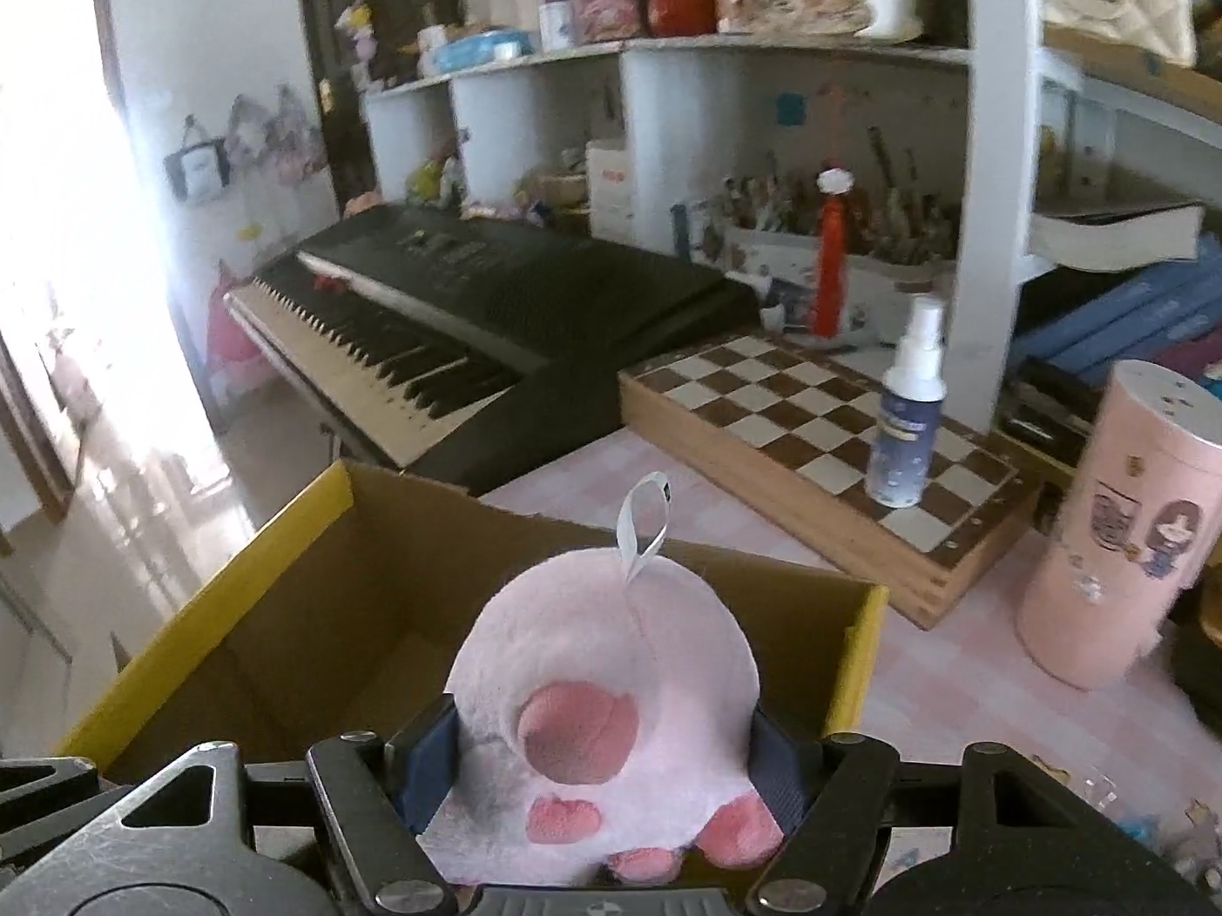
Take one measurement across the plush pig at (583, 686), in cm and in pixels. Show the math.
True span ≈ 5.7 cm
Edges: (455, 704), (756, 664)
Span in pixels = √((756 - 455)² + (704 - 664)²) = 304 px
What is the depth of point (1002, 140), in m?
0.271
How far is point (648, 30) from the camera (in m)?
0.498
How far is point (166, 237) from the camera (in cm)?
172.5
